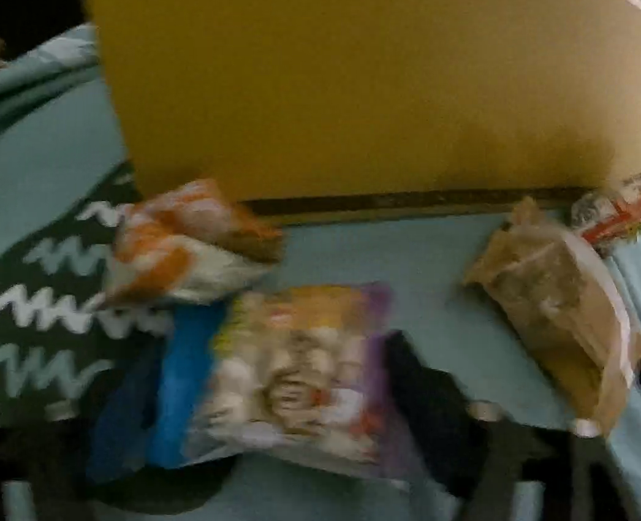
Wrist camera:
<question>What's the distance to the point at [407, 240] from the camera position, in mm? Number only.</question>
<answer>157</answer>
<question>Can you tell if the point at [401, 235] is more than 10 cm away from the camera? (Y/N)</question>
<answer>Y</answer>
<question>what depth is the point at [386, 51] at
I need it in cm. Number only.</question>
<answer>9.3</answer>
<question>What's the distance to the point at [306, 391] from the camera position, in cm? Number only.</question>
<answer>9.1</answer>
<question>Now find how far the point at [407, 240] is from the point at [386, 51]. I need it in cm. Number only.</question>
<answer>8.3</answer>
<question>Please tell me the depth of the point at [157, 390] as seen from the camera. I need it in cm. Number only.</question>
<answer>9.2</answer>
